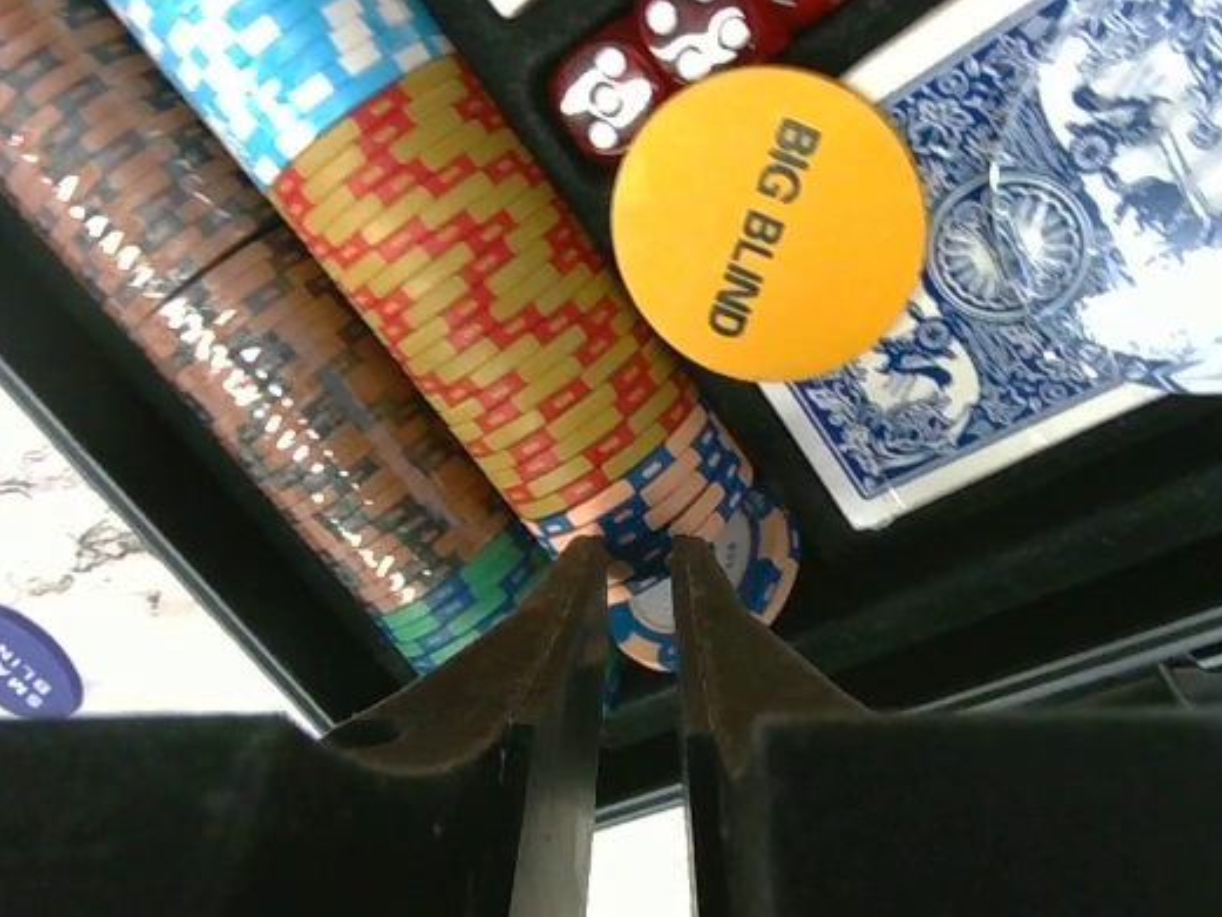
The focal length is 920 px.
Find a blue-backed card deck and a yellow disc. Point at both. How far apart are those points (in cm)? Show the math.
Blue-backed card deck: at (965, 392), depth: about 14.4 cm
Yellow disc: at (768, 193), depth: about 13.5 cm
Gap in the image plane: about 4.3 cm
Depth gap = 14.4 - 13.5 = 0.9 cm
Total distance = sqrt(gap in the image plane^2 + depth gap^2) = sqrt(4.3^2 + 0.9^2) = 4.4 cm
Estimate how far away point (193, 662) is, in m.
0.275
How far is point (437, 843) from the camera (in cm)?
4.9
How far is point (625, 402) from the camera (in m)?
0.147
